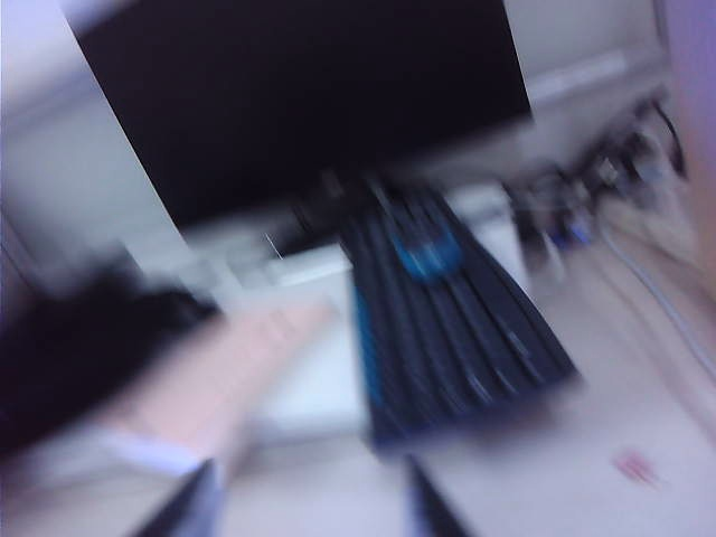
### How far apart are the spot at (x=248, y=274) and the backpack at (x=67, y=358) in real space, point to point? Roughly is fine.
They're about 30 cm apart.

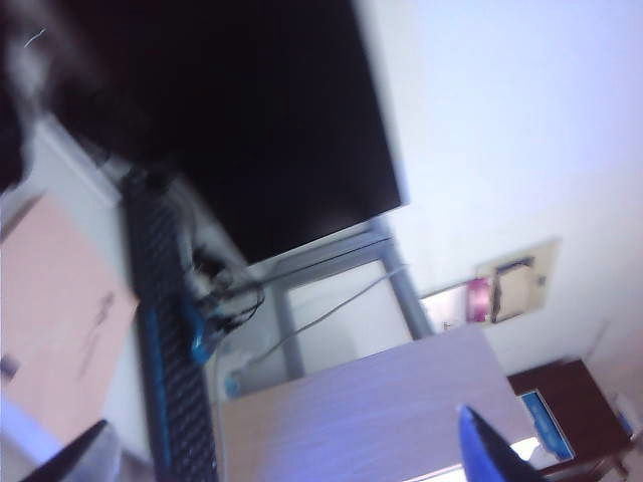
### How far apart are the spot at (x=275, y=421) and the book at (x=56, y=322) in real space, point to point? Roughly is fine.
They're about 45 cm apart.

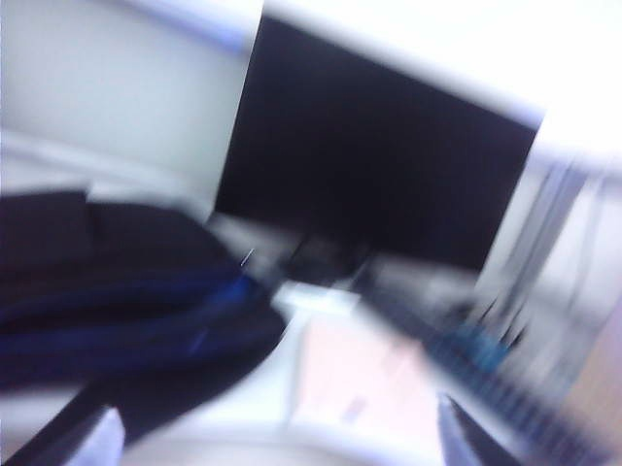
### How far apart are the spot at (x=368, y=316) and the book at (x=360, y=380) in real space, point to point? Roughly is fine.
They're about 24 cm apart.

